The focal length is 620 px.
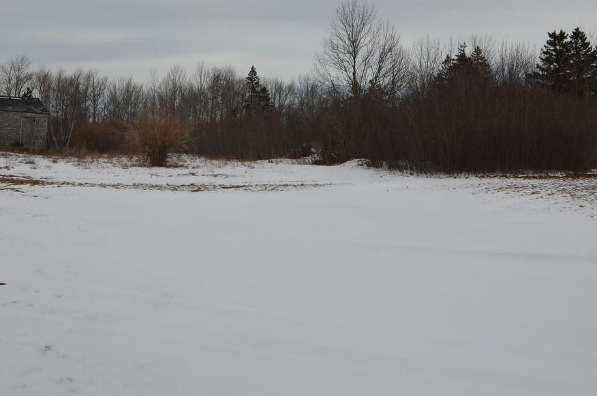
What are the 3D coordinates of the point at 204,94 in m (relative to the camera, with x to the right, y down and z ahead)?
(-10.63, -11.67, 68.25)

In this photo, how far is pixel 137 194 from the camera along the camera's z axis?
12963 mm

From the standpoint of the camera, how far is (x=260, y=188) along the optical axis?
664 inches

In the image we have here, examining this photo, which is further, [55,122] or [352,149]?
[55,122]

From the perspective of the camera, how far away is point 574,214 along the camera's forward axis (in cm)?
1111

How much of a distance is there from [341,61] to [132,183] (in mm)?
20843

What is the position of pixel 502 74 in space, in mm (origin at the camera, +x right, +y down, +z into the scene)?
(10816, -6723, 34154)

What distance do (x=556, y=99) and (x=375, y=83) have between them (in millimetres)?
10933

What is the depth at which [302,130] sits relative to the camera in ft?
123

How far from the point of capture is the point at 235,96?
6828 centimetres

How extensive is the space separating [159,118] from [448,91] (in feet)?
36.8

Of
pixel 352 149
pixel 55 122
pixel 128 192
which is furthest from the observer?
pixel 55 122

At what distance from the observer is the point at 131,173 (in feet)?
65.8

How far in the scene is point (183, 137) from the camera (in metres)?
24.5

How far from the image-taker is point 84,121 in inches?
2060

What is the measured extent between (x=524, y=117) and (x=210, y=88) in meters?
49.7

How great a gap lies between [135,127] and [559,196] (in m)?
16.1

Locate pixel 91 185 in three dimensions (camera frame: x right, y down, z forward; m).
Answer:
(-5.08, -0.31, 14.80)

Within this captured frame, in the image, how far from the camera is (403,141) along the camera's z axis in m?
25.1

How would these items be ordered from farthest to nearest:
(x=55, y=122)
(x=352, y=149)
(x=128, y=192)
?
(x=55, y=122), (x=352, y=149), (x=128, y=192)

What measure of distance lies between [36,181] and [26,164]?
728 centimetres

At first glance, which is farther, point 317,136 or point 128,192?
point 317,136
